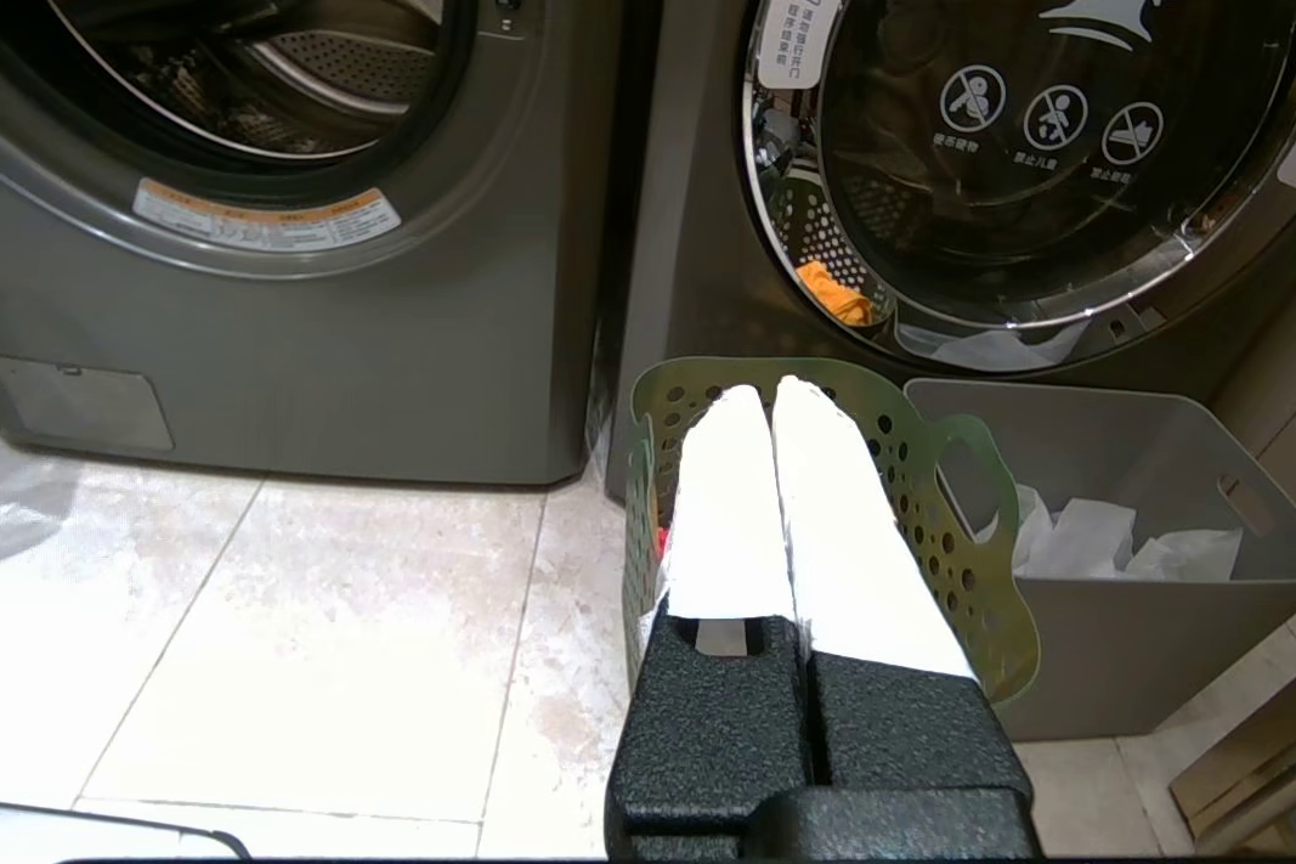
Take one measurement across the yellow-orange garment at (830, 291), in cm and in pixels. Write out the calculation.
True span ≈ 9.5 cm
Edge pixels: (799, 266), (869, 322)
Span in pixels = √((869 - 799)² + (322 - 266)²) = 90 px
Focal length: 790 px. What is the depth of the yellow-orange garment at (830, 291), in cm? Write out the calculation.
Distance = focal length × true span / span in pixels = 790 × 9.5 / 90 = 83.4 cm
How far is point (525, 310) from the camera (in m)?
0.826
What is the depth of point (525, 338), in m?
0.849
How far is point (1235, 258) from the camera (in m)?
0.753
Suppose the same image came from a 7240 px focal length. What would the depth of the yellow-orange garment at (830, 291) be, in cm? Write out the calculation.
Distance = focal length × true span / span in pixels = 7240 × 9.5 / 90 = 764.2 cm
